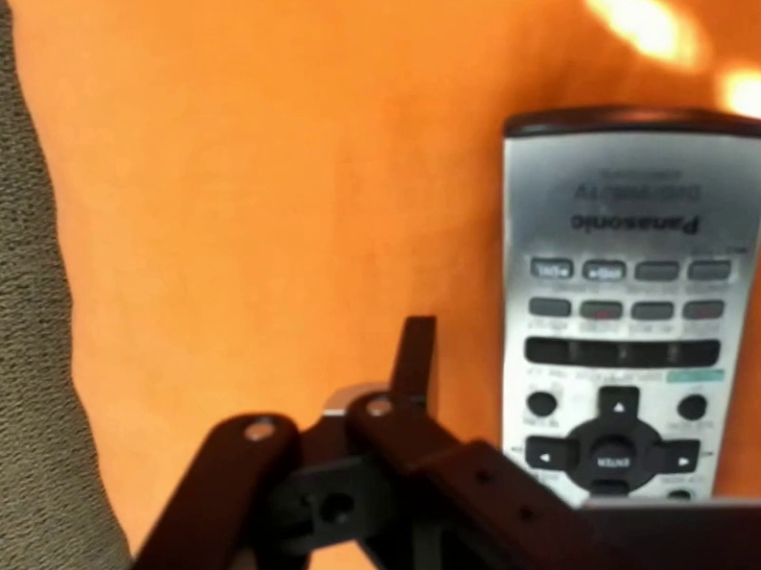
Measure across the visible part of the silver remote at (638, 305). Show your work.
Real span ≈ 4.8 cm
Endpoints: (505, 305), (747, 306)
Apparent span = √((747 - 505)² + (306 - 305)²) = 242 px
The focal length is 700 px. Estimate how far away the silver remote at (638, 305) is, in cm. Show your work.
Depth = focal length · real span / apparent span = 700 · 4.8 / 242 = 13.9 cm
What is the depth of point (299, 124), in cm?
15.0
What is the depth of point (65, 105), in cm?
16.7
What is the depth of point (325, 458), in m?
0.11
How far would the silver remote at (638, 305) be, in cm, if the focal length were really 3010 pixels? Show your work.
Depth = focal length · real span / apparent span = 3010 · 4.8 / 242 = 59.7 cm
